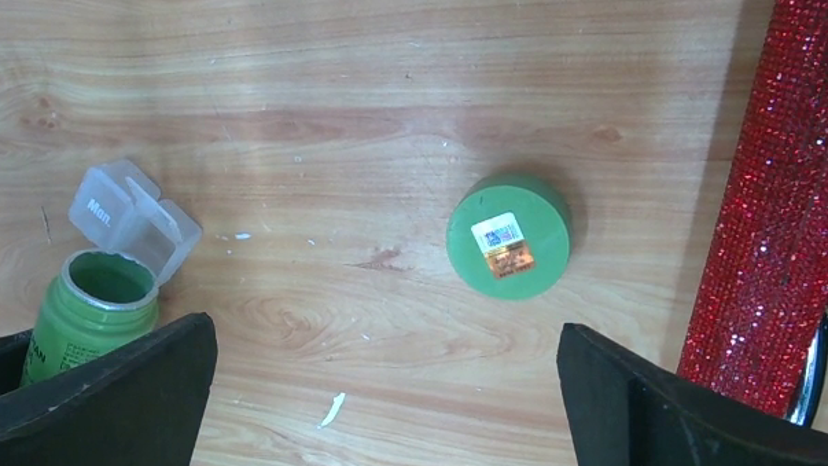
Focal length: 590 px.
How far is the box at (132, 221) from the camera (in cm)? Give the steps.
Physical span ≈ 6.1 cm
Opposite edges: (83, 177), (180, 264)
Span in pixels = √((180 - 83)² + (264 - 177)²) = 130 px
Distance from the camera = focal length · physical span / span in pixels = 590 · 6.1 / 130 = 27.7 cm
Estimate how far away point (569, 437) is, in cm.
28.1
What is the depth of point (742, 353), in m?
0.20
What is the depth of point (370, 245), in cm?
27.4
